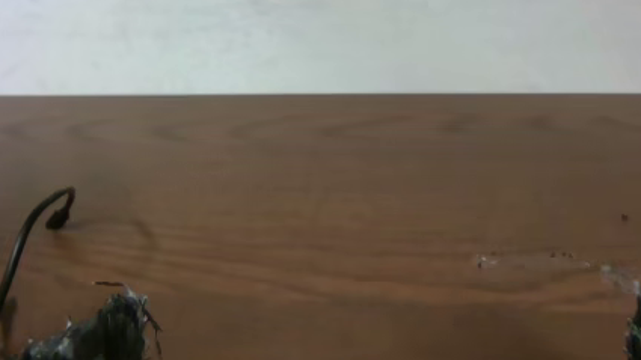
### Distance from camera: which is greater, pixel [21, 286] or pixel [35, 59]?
pixel [35, 59]

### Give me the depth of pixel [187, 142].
0.542 m

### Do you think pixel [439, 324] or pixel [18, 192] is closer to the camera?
pixel [439, 324]

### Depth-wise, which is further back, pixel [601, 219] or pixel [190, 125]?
pixel [190, 125]

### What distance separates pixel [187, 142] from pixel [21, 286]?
0.215 m

